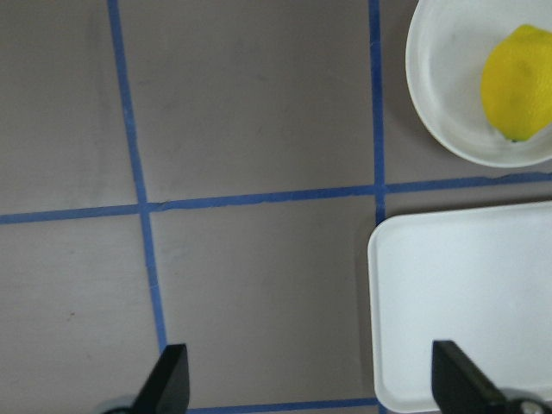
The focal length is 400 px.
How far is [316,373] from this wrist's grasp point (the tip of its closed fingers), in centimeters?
31.4

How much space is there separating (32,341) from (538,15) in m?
0.603

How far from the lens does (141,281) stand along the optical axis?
1.390ft

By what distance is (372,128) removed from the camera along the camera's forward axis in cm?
38.3

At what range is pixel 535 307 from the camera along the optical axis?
0.419m

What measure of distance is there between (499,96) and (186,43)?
0.905 ft

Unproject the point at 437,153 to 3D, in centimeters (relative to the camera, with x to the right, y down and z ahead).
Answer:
(15.5, -5.4, 38.8)

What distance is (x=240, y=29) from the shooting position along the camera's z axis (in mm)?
364

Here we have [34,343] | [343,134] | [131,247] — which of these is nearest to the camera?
[343,134]

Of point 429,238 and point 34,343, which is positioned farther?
point 34,343

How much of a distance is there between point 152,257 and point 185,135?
131 mm

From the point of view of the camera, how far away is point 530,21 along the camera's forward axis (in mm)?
355

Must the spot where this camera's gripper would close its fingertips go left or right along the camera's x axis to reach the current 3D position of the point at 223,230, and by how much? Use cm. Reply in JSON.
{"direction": "left", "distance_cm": 6.7}

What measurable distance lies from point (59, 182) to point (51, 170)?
0.014 meters

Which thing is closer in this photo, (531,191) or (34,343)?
(531,191)

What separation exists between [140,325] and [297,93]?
0.968ft

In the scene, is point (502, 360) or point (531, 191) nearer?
point (531, 191)

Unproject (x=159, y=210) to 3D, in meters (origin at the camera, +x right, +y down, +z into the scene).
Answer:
(-0.119, 0.002, 0.406)

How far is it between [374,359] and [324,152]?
0.744ft

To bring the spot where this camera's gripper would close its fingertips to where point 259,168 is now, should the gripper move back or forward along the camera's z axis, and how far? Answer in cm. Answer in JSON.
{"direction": "forward", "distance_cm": 23.3}

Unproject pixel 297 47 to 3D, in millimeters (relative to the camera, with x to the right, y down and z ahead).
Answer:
(19, -147, 367)

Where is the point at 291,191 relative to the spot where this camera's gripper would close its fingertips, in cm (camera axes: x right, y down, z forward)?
(0.3, -7.5, 23.8)

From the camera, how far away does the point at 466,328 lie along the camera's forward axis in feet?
1.397

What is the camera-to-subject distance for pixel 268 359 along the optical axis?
0.442m

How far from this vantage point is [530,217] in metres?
0.398

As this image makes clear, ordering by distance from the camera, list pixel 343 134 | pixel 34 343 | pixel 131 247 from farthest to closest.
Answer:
1. pixel 34 343
2. pixel 131 247
3. pixel 343 134

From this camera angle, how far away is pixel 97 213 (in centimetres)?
40.8
